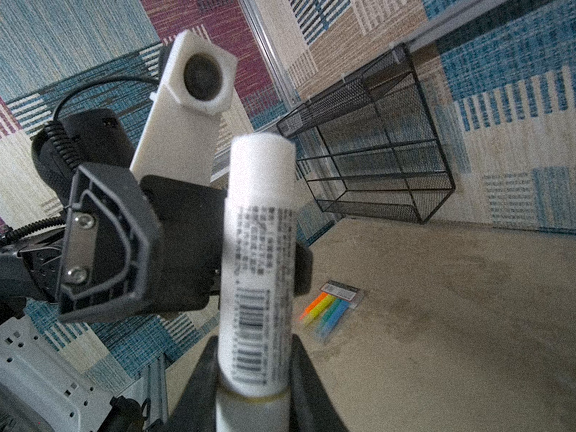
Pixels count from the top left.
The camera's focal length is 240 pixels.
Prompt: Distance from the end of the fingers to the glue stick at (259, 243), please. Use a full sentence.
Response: From the fingertips, the distance to the glue stick at (259, 243) comes to 2.0 inches.

